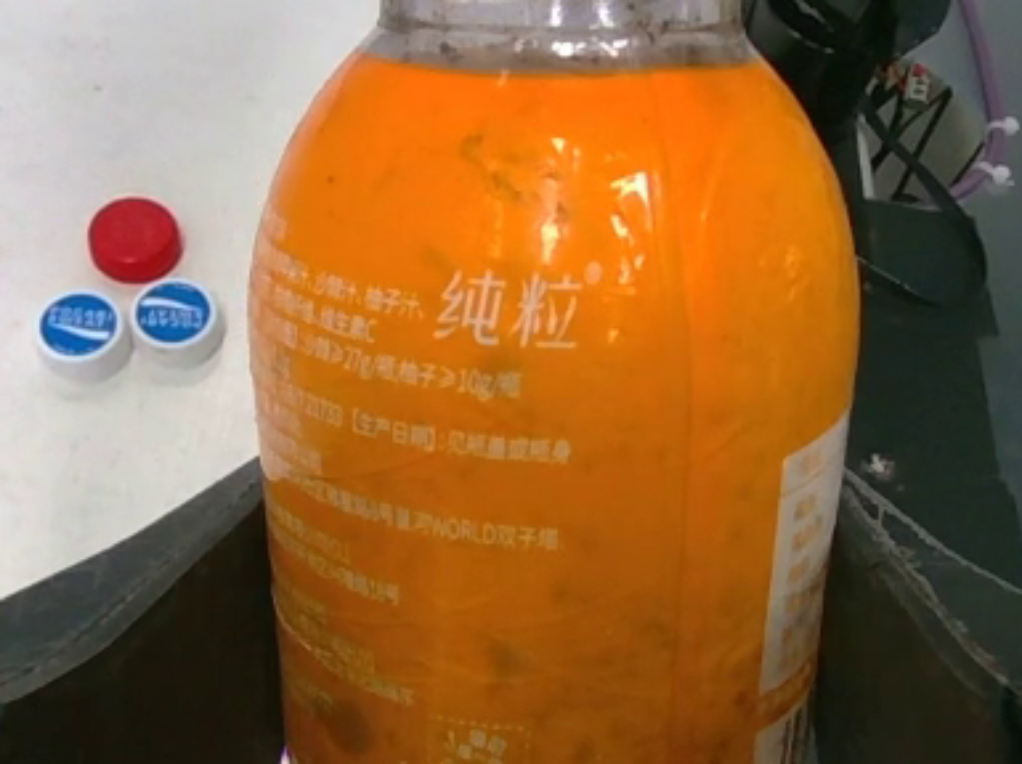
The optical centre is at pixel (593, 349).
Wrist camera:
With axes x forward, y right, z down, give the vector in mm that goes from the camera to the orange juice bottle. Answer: (91, -3, -6)
